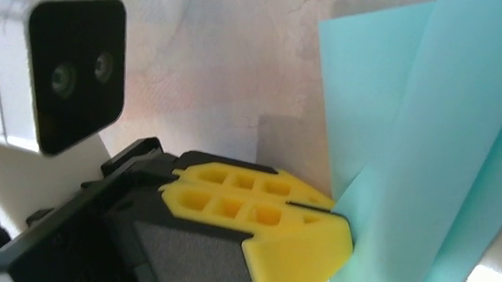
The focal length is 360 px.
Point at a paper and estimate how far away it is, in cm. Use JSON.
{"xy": [480, 48], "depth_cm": 7.9}
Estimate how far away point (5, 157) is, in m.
0.113
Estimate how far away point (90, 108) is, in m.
0.114
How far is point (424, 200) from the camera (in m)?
0.103
